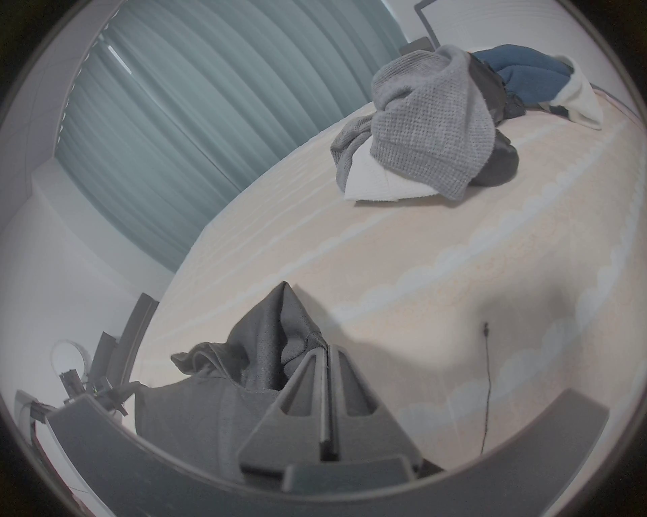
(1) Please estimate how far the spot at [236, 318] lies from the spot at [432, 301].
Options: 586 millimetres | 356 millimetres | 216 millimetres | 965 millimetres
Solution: 216 millimetres
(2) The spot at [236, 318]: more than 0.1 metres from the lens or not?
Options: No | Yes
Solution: Yes
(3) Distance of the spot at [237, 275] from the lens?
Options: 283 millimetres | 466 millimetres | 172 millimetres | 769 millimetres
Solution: 283 millimetres
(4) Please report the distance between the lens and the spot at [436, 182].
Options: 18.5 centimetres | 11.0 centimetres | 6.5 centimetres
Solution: 11.0 centimetres
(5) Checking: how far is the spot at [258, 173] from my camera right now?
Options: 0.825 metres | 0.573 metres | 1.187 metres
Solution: 1.187 metres
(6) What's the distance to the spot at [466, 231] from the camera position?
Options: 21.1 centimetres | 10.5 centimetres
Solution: 10.5 centimetres
